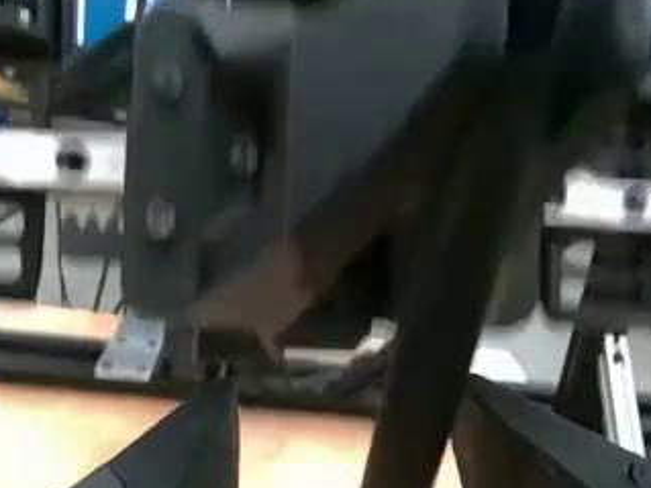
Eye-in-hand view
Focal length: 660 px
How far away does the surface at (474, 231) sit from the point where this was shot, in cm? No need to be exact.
I'd estimate 8 cm.
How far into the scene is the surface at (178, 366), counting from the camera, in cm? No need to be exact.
59 cm from the camera.
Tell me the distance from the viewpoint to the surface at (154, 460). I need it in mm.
That's 73 mm.
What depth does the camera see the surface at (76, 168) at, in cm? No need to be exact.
Its depth is about 13 cm.
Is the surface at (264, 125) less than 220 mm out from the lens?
Yes.
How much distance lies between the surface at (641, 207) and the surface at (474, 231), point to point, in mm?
Roughly 95 mm.
